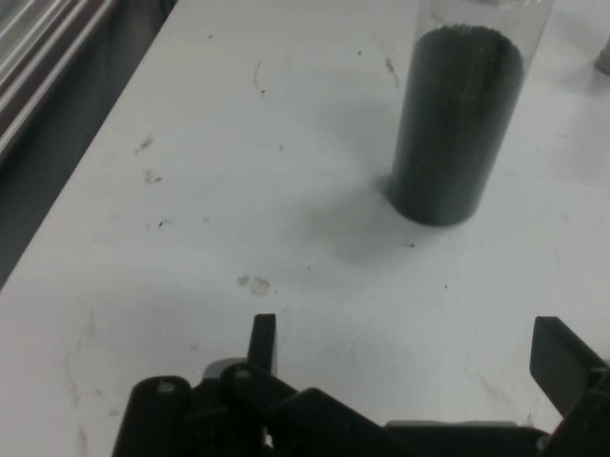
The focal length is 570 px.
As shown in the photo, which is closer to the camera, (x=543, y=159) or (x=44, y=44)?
(x=543, y=159)

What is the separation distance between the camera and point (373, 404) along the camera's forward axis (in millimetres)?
313

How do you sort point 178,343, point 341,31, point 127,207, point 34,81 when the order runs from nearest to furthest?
point 178,343
point 127,207
point 341,31
point 34,81

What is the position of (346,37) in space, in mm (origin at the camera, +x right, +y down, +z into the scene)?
(38, -176, 534)

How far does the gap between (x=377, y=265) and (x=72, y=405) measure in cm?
19.5

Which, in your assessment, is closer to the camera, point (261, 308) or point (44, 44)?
point (261, 308)

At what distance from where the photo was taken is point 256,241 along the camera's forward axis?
384mm

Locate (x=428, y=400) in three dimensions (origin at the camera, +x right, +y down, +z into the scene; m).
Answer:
(0.067, 0.094, 0.315)

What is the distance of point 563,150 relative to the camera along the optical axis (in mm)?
439

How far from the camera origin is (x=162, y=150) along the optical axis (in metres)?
0.439

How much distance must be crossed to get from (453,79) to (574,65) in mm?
269

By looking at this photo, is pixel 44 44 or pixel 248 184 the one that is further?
pixel 44 44

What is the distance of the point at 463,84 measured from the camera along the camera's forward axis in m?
0.299

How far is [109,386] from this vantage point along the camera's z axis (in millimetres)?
320

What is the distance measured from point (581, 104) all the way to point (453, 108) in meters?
0.221

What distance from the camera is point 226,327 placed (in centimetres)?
34.3

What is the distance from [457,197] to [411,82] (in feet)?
0.277

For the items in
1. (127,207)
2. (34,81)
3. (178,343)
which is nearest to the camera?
(178,343)

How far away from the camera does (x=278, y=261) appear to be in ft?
1.226

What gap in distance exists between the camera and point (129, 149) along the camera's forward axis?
0.439 m

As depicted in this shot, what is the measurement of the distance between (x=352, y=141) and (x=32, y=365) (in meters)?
0.267

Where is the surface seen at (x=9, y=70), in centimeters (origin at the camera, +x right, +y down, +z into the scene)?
(-29.2, -15.6, 57.4)

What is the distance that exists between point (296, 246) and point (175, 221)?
8.6 cm
